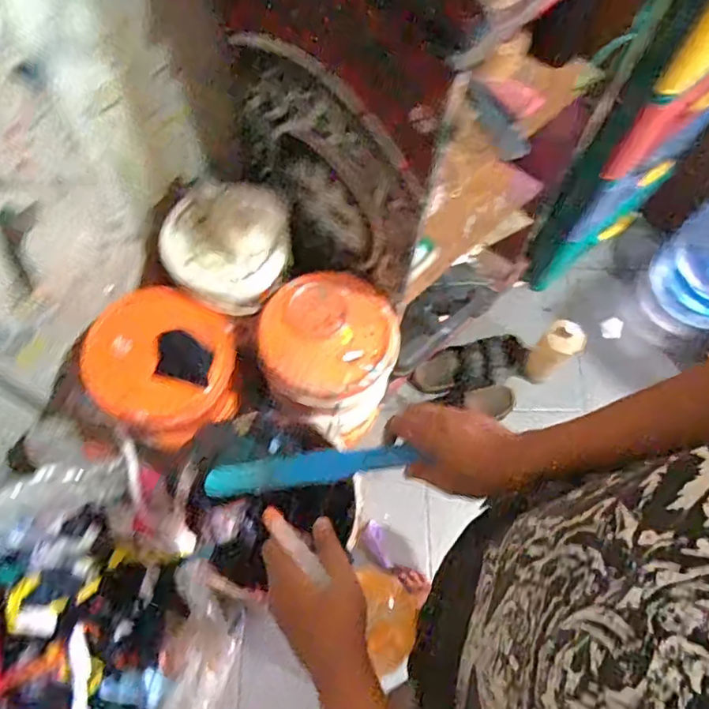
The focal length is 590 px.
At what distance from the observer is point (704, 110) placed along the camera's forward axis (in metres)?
1.133

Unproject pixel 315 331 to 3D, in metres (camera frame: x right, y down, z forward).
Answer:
(-0.063, -0.038, 0.964)

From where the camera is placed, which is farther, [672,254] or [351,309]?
[672,254]

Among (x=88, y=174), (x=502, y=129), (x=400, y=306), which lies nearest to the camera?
(x=88, y=174)

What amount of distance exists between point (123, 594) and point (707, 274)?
1.464 meters

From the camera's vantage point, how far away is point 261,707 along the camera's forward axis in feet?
4.076

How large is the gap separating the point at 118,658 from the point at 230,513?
266 millimetres

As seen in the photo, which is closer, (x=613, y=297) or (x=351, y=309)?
(x=351, y=309)

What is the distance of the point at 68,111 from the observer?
0.713 m

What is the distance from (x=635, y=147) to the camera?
3.894ft

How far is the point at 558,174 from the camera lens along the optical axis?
1227 mm

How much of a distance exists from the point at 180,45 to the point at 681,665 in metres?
0.869

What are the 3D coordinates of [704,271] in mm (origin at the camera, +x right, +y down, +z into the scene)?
(868, -207, 1475)

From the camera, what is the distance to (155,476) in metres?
1.053

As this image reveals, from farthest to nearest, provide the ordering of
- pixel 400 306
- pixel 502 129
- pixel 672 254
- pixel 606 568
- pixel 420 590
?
pixel 672 254 → pixel 420 590 → pixel 400 306 → pixel 502 129 → pixel 606 568

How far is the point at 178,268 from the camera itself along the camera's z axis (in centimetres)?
92.0

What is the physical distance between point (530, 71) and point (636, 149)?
36.9 cm

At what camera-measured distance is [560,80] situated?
98.6 centimetres

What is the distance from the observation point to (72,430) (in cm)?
109.6

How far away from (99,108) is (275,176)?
10.99 inches

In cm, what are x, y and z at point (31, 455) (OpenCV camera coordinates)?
(-58.4, 18.3, 107.5)

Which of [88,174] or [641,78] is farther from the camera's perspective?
[641,78]

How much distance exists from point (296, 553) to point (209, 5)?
68.6cm
